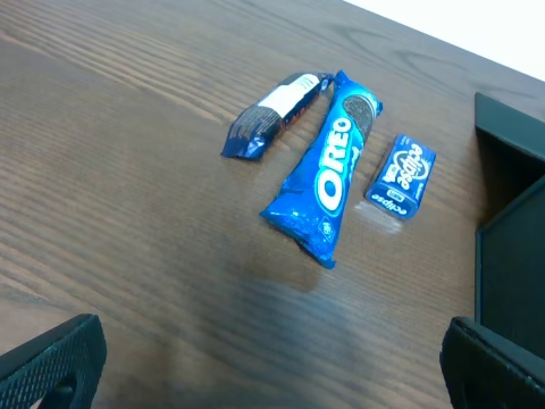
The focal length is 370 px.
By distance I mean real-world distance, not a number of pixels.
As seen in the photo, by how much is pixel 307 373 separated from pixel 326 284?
0.058 metres

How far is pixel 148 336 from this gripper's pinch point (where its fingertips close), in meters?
0.127

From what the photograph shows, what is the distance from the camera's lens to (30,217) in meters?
0.220

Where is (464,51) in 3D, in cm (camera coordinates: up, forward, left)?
(22.3, 53.5, -28.1)

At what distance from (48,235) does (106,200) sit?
0.040m

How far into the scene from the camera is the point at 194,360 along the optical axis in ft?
0.642

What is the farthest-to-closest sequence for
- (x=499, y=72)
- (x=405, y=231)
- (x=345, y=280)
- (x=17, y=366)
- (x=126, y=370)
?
1. (x=499, y=72)
2. (x=405, y=231)
3. (x=345, y=280)
4. (x=126, y=370)
5. (x=17, y=366)

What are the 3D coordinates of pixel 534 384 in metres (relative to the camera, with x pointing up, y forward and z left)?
(-0.031, 0.063, -0.045)

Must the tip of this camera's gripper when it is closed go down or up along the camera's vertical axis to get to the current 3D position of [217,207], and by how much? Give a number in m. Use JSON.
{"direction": "up", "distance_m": 0.032}

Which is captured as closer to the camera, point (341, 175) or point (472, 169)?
point (341, 175)

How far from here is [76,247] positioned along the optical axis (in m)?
0.217

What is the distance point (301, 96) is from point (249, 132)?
0.241 ft

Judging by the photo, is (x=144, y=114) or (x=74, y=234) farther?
(x=144, y=114)

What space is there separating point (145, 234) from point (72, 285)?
5.1cm

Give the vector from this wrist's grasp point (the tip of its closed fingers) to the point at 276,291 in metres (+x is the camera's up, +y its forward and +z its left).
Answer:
(-0.021, 0.137, -0.004)

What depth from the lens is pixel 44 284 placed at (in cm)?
20.0

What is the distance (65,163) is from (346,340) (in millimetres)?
218

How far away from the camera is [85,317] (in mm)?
89

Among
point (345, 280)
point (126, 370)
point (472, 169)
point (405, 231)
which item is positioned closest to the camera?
point (126, 370)

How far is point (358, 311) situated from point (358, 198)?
9.7 centimetres

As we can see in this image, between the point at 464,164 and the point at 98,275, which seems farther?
the point at 464,164

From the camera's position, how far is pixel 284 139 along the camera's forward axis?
0.319m

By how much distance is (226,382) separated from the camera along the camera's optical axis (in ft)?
0.634

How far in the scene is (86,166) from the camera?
25.2 cm

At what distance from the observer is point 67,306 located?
0.196 m

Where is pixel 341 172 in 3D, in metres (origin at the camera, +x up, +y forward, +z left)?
(0.022, 0.256, -0.048)

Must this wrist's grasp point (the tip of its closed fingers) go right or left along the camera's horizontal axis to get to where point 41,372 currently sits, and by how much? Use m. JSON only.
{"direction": "left", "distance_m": 0.044}
